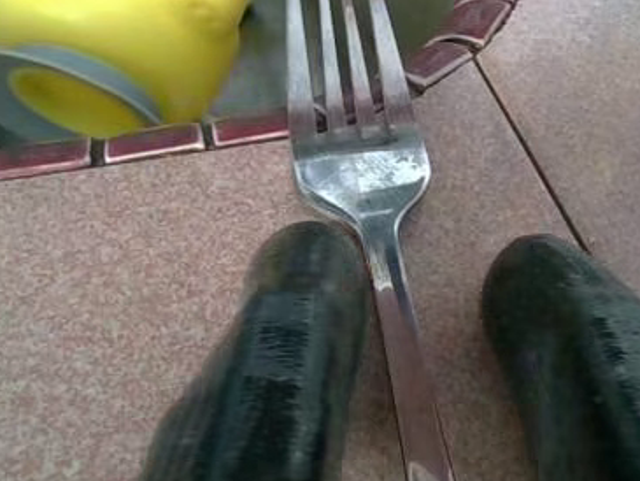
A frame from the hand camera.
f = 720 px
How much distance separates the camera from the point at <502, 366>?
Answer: roughly 0.100 m
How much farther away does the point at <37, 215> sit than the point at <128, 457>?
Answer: roughly 0.024 m
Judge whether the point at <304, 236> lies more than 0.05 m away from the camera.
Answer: yes
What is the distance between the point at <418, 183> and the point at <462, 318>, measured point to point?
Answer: roughly 0.026 m
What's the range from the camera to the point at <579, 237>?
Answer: roughly 0.116 m
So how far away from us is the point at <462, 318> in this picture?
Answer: roughly 0.107 m
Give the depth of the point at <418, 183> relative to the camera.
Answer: roughly 0.119 m
